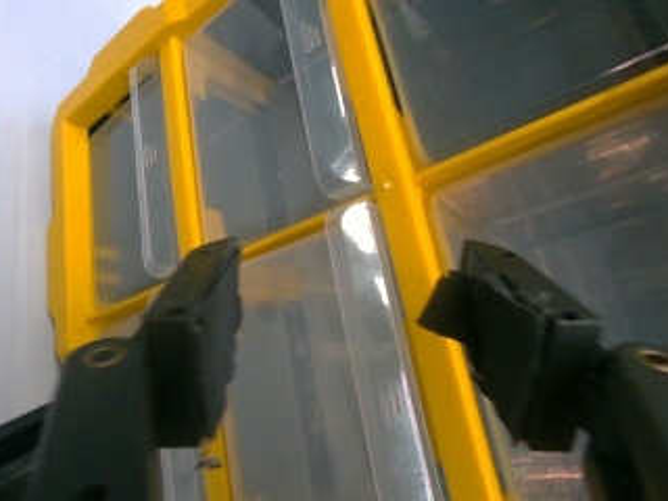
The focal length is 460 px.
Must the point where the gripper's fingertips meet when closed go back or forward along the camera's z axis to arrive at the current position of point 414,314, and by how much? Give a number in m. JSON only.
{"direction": "forward", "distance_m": 0.020}

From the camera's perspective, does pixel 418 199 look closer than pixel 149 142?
Yes

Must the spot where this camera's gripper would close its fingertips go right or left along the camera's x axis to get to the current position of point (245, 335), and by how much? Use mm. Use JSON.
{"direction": "left", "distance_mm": 35}

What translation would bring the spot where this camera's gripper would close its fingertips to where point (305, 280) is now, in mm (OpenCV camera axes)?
(-11, 4, 47)

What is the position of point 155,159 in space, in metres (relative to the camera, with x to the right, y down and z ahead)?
(-0.084, -0.043, 0.207)

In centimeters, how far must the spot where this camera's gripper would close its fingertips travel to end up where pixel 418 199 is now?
4.3

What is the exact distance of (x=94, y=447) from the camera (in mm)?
55

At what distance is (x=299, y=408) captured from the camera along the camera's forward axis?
15.5 centimetres

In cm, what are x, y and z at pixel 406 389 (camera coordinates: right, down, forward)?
(2.0, 4.0, 13.2)

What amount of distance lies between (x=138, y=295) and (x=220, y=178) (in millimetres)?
71

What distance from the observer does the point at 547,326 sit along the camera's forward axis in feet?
0.23

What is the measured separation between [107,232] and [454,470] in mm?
205

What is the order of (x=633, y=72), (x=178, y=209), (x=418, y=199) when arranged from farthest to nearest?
(x=178, y=209) → (x=418, y=199) → (x=633, y=72)

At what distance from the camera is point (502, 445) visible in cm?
12.3

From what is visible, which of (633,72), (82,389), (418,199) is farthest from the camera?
(418,199)

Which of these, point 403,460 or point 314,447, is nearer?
point 403,460

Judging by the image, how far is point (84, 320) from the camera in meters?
0.23

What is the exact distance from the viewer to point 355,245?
0.468 feet

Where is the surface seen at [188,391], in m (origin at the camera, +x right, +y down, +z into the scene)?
(-0.026, 0.025, 0.078)

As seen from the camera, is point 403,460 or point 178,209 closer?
point 403,460

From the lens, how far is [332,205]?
0.511 feet

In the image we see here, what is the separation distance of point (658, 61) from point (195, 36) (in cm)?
18.5

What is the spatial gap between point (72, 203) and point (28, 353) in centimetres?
8.4

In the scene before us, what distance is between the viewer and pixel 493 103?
135 mm

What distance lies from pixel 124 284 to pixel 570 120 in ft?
0.66

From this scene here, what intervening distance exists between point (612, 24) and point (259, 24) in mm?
130

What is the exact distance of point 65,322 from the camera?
0.23m
